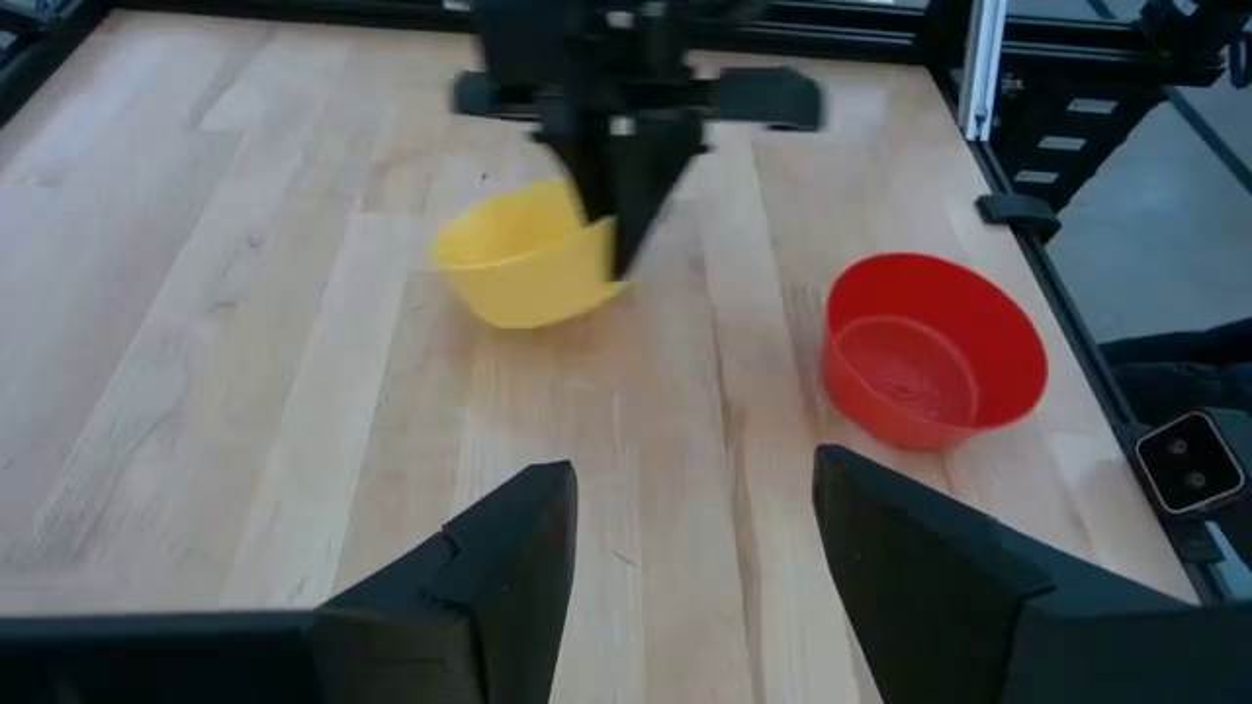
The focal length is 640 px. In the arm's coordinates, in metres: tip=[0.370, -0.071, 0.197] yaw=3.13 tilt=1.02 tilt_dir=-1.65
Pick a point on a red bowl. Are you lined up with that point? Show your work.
Red bowl: pixel (932, 351)
Going straight down, the gripper lands at: (605, 694)
Gap right in the image ≈ 0.195 m
Gap up in the image ≈ 0.189 m
Image right, in the arm's axes = (cos(yaw), sin(yaw)) = (cos(3.13), sin(3.13)) = (-1.000, 0.012)
Image up, in the arm's axes = (-sin(yaw), cos(yaw)) = (-0.012, -1.000)
Move = gap right × image right + gap up × image up = 0.195 × (-1.000, 0.012) + 0.189 × (-0.012, -1.000) = (-0.197, -0.187) m
Goal = tip + move = (0.370, -0.071) + (-0.197, -0.187) = (0.173, -0.258) m
Distance to move = √((-0.197)² + (-0.187)²) = 0.272 m
Lined up (within 0.02 m)? 0.272 ≥ 0.02, so no
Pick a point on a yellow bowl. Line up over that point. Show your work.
Yellow bowl: pixel (501, 280)
Going straight down, the gripper lands at: (605, 694)
Gap right in the image ≈ -0.060 m
Gap up in the image ≈ 0.168 m
Image right, in the arm's axes = (cos(yaw), sin(yaw)) = (cos(3.13), sin(3.13)) = (-1.000, 0.012)
Image up, in the arm's axes = (-sin(yaw), cos(yaw)) = (-0.012, -1.000)
Move = gap right × image right + gap up × image up = -0.060 × (-1.000, 0.012) + 0.168 × (-0.012, -1.000) = (0.058, -0.169) m
Goal = tip + move = (0.370, -0.071) + (0.058, -0.169) = (0.428, -0.240) m
Distance to move = √(0.058² + (-0.169)²) = 0.179 m
Lined up before moving (within 0.02 m)? 0.179 ≥ 0.02, so no
